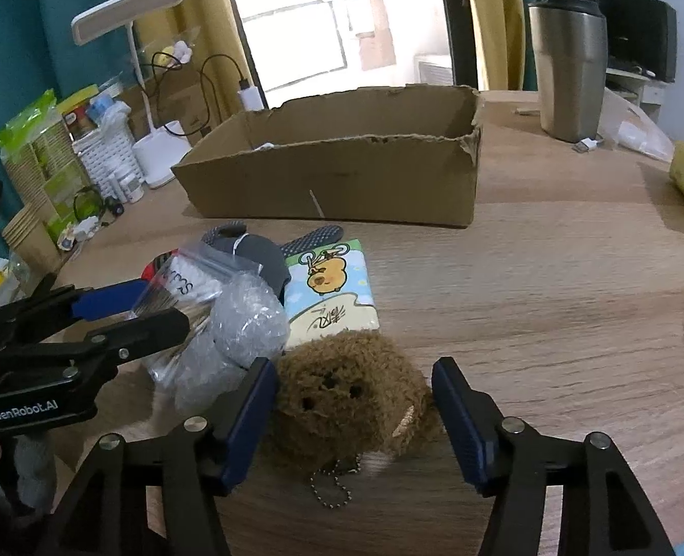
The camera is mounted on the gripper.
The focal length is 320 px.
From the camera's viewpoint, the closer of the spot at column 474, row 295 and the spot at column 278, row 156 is the spot at column 474, row 295.
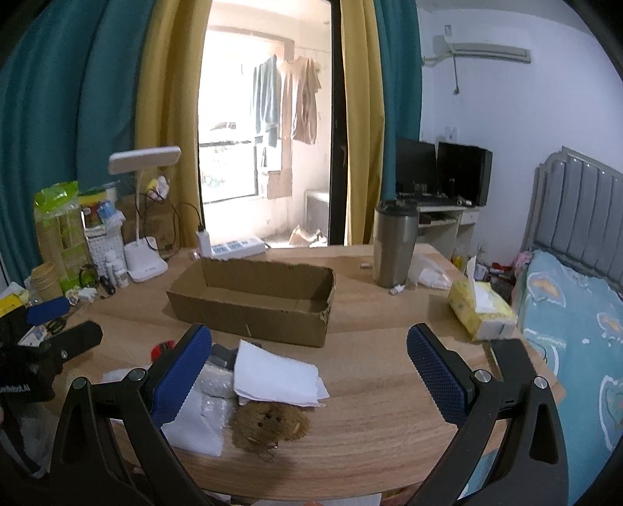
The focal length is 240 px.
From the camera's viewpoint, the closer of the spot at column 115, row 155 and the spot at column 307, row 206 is the spot at column 115, row 155.
